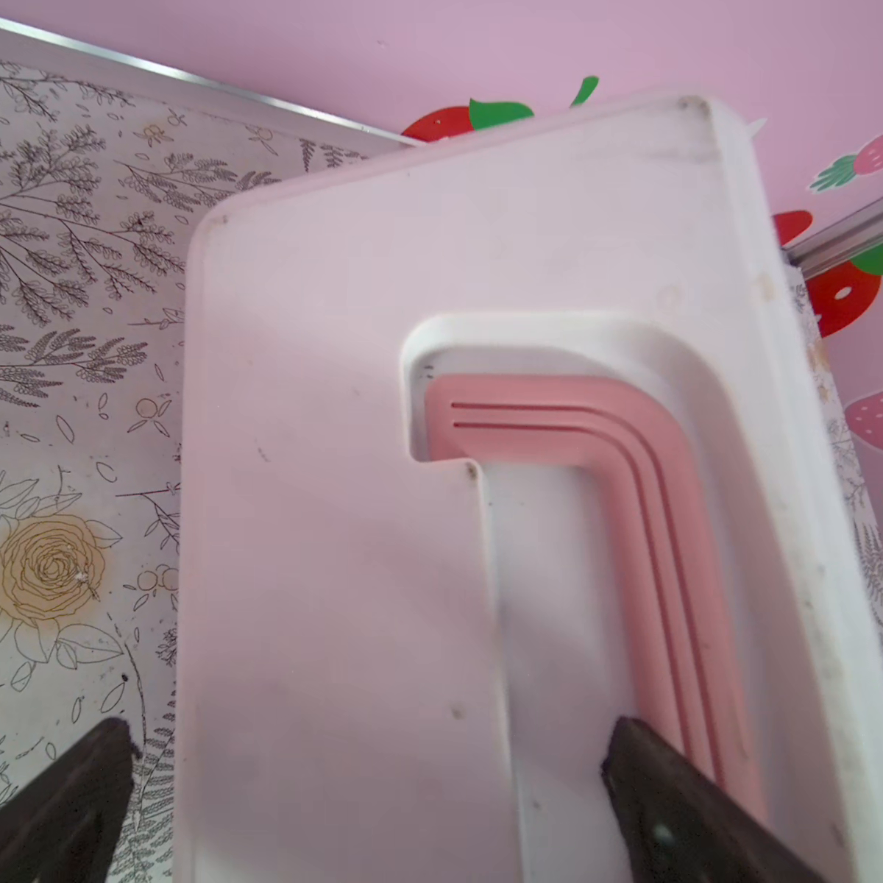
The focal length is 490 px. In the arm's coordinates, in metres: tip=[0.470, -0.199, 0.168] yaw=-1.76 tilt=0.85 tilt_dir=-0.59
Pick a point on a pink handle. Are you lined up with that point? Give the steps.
Pink handle: at (629, 473)
Spot straight below the gripper: (234, 677)
Gap right in the picture ≈ 0.046 m
Gap up in the picture ≈ 0.048 m
Picture right, in the arm's axes = (cos(yaw), sin(yaw)) = (cos(-1.76), sin(-1.76)) = (-0.188, -0.982)
Picture up, in the arm's axes = (-sin(yaw), cos(yaw)) = (0.982, -0.188)
Move = gap right × picture right + gap up × picture up = 0.046 × (-0.188, -0.982) + 0.048 × (0.982, -0.188) = (0.038, -0.054) m
Goal = tip + move = (0.470, -0.199) + (0.038, -0.054) = (0.508, -0.253) m
Distance to move = √(0.038² + (-0.054)²) = 0.066 m
Lined up (within 0.02 m)? 0.066 ≥ 0.02, so no
